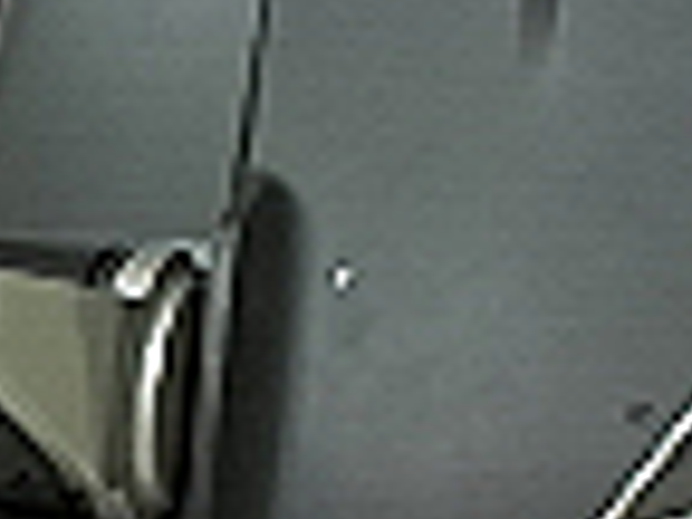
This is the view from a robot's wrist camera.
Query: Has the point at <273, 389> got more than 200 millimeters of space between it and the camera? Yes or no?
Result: yes
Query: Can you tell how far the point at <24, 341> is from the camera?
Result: 26 centimeters or so.
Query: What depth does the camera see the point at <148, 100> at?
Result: It's 48 centimeters away.
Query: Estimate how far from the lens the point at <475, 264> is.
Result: It's 42 centimeters away.
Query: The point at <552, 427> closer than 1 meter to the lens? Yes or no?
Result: yes
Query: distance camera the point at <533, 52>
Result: The point at <533, 52> sits about 44 centimeters away.
